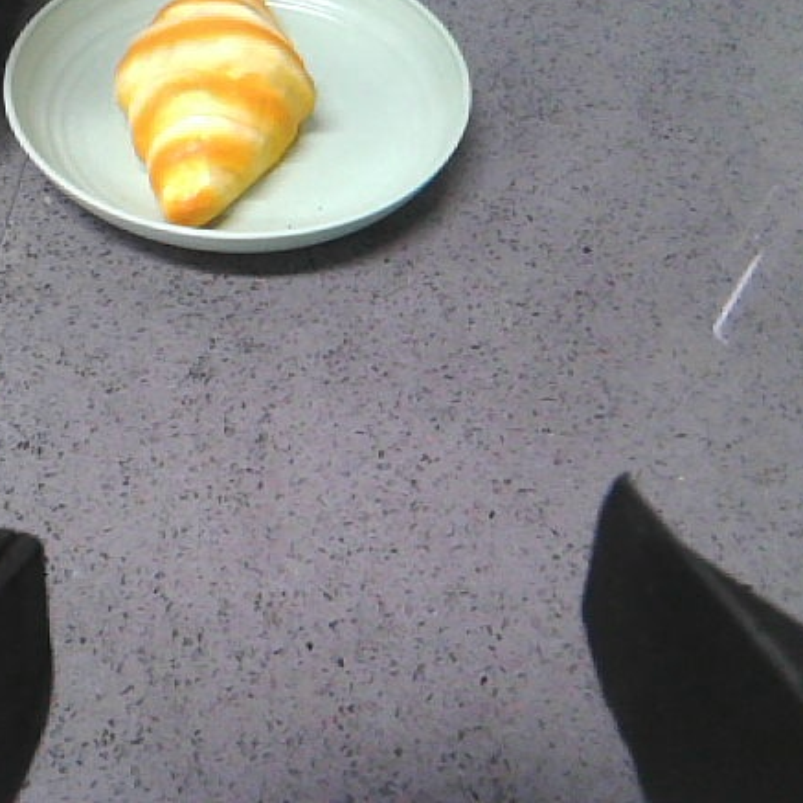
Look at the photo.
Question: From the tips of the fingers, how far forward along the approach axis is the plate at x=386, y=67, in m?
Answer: 0.343 meters

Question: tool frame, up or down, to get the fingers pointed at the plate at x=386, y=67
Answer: up

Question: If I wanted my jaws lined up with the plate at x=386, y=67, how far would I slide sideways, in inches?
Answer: 1.5 inches to the right

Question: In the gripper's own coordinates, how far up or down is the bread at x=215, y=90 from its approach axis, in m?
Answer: 0.038 meters up

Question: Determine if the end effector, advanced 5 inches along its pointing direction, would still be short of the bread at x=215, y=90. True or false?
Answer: true

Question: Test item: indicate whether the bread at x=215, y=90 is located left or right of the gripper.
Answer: left

